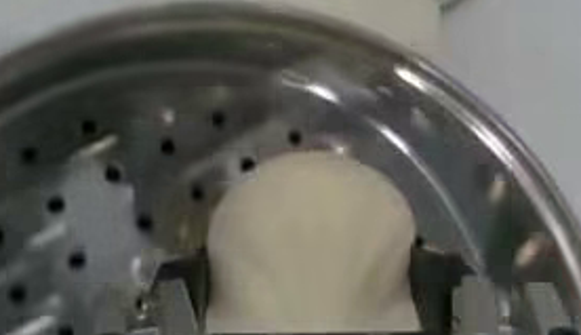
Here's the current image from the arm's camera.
Are the camera and pixel (81, 260) separated by more than 500 mm?
Answer: No.
Looking at this photo, what's the depth of pixel (182, 184)?
Answer: 290 mm.
As seen in the photo, which lies farther from the camera: pixel (371, 274) or pixel (521, 55)?
Answer: Pixel (521, 55).
Camera-to-pixel (22, 241) range?
Answer: 271 mm.
From the camera, how far is pixel (74, 131)?
Answer: 279 mm.
